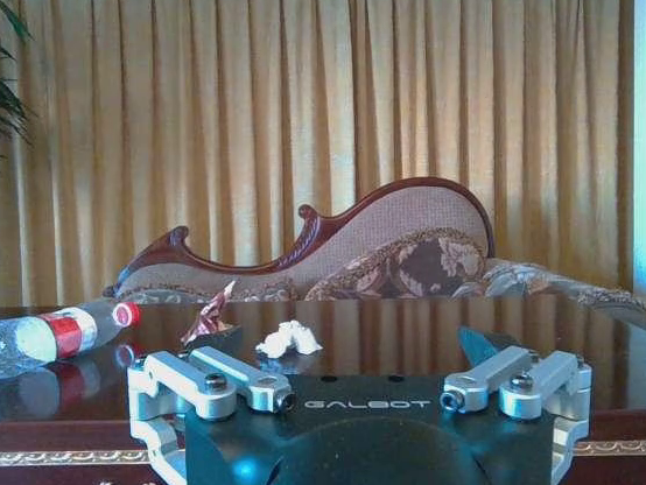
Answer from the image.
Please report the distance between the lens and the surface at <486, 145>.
2.49 m.
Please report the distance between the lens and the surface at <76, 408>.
0.42 m.
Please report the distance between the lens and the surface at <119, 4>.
2.44 m.
